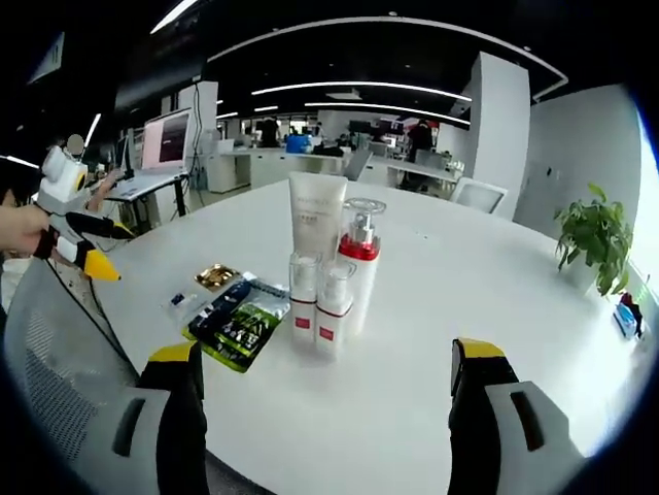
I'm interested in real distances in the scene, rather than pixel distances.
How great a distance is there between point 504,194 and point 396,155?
3.822 metres

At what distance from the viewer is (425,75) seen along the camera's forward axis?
308.2cm

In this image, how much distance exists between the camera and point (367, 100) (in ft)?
15.507

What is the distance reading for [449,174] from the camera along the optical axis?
2.429 m

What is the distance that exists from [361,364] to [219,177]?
3794 mm

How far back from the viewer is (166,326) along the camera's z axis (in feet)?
0.773

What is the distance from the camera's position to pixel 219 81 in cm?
344.6

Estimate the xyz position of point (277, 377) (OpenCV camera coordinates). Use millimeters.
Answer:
(-53, 140, 203)

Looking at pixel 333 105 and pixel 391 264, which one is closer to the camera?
pixel 391 264

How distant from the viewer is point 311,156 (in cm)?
252.4

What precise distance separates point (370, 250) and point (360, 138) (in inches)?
216.84

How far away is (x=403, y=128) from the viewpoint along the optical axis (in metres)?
4.327

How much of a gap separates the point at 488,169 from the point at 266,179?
9.581ft

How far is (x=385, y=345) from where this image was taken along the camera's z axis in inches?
9.77

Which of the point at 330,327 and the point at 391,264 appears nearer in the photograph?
the point at 330,327

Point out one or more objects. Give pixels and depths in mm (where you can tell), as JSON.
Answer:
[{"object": "pump bottle", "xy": [357, 263]}, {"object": "tall white tube", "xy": [316, 222], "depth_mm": 217}, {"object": "potted plant", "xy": [596, 241]}]

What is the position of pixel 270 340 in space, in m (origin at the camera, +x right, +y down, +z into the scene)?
(-0.069, 0.114, 0.247)

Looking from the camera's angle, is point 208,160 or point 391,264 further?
point 208,160
